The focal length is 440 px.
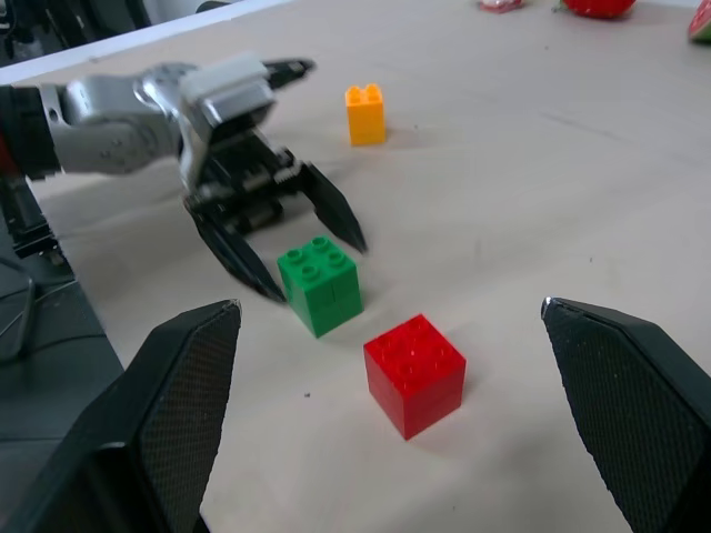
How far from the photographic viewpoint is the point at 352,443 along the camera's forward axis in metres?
0.183

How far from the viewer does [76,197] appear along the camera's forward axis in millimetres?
365

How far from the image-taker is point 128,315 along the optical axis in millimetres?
258

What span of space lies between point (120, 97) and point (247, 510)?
0.831ft

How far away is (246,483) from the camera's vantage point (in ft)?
0.580

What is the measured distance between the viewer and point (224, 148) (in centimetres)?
27.8

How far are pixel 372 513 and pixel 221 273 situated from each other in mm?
166

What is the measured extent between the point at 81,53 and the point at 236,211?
25.62 inches

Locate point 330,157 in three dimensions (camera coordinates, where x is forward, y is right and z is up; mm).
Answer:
(362, -16, 91)

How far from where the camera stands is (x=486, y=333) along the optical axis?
213 mm

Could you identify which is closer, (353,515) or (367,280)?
(353,515)

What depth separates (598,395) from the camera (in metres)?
0.080

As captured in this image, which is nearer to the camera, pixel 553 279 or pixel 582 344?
pixel 582 344

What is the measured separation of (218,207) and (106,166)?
0.085m

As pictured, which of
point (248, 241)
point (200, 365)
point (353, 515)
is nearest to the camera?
point (200, 365)

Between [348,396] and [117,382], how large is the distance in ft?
0.478

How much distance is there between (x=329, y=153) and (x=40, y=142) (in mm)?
201

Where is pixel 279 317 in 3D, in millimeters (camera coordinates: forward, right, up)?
(241, -39, -27)

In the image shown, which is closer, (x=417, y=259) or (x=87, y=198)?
(x=417, y=259)

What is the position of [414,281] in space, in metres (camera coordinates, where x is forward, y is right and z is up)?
(0.246, 0.036, -0.008)

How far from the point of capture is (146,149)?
0.948ft

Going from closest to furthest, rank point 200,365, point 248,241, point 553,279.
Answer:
point 200,365, point 553,279, point 248,241

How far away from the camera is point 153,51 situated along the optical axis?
0.671 meters
